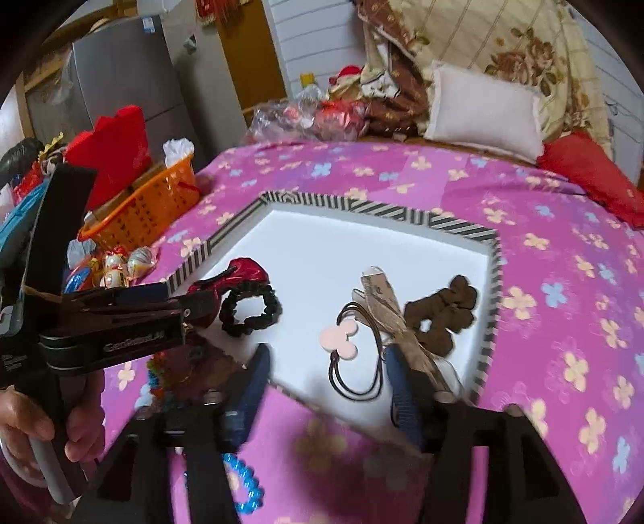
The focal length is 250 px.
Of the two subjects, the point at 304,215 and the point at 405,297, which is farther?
the point at 304,215

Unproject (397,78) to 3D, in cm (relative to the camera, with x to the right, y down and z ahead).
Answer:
(24.8, -70.4, 59.3)

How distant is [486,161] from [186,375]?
25.36 inches

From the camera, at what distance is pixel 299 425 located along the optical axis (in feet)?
0.548

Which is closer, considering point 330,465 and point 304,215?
point 330,465

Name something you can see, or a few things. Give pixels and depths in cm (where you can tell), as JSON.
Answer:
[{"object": "blue bead bracelet", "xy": [245, 484]}, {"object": "red bow clip", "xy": [245, 271], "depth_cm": 27.3}, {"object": "orange basket", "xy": [149, 205], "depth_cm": 40.6}, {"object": "brown scrunchie", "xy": [443, 314], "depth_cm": 18.3}, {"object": "pink flower hair tie", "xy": [340, 338]}, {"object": "black scrunchie", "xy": [249, 308], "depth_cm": 25.4}]

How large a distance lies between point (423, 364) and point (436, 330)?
0.145ft

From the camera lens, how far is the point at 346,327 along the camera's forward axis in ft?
0.692

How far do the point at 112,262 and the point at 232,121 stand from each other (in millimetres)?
1298

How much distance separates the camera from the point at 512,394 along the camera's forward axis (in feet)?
0.464

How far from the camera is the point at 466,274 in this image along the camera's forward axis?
0.228 metres

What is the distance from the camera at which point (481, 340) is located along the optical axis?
0.164 meters

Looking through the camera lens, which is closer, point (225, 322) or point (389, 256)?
point (225, 322)

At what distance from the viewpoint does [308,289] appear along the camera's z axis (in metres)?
0.257

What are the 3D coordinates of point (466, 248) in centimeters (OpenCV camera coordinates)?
(16.2, -4.4, 24.7)

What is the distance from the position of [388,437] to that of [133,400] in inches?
10.47

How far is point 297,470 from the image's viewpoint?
0.142 metres

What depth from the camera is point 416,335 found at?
0.176 metres
